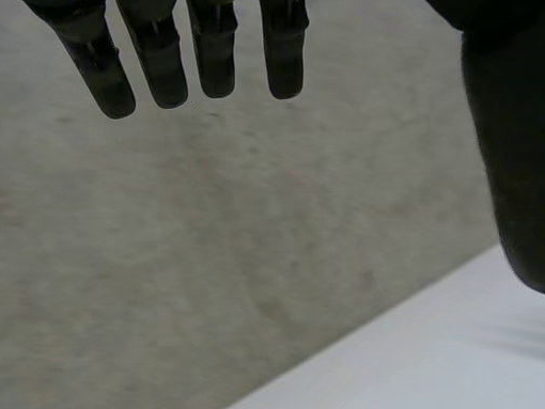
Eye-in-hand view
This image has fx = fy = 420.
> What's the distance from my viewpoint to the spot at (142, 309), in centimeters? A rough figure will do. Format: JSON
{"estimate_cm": 62}
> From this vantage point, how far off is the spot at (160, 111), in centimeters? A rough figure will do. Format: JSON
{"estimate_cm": 66}
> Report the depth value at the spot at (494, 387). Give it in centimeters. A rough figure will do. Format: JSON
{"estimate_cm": 42}
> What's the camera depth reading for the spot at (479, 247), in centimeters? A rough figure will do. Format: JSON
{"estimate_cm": 82}
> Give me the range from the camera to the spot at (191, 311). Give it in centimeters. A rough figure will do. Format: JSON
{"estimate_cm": 64}
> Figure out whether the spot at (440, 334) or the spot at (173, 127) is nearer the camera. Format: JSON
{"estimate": "spot at (440, 334)"}
